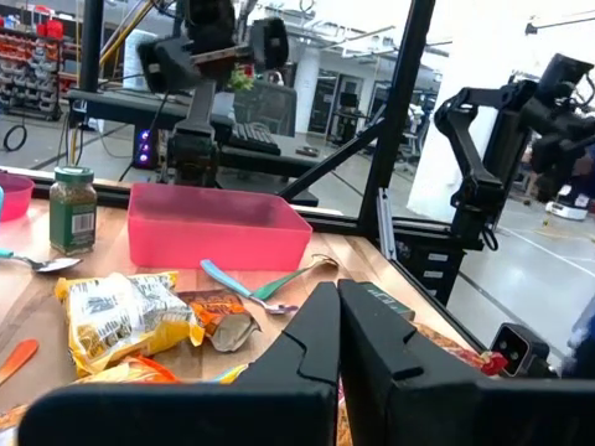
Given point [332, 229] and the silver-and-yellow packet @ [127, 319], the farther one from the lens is point [332, 229].
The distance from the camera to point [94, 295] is 37.1cm.
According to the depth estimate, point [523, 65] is 467.4cm from the camera.
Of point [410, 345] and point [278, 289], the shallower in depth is point [410, 345].
